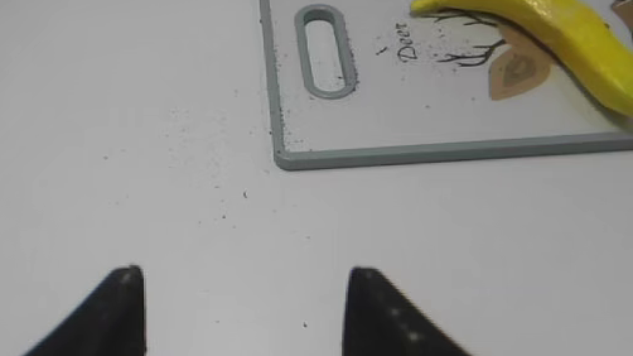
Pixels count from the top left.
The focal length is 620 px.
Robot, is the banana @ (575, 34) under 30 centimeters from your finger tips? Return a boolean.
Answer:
False
